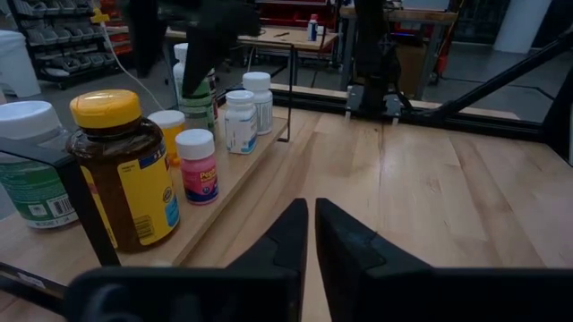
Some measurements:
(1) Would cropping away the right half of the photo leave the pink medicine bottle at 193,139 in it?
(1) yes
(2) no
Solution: (1)
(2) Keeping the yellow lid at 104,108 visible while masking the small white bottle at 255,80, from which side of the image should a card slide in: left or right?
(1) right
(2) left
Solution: (1)
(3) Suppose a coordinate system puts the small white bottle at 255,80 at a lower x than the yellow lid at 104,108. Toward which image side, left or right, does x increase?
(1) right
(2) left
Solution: (2)
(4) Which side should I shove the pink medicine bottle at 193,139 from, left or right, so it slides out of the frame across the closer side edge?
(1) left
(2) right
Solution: (2)
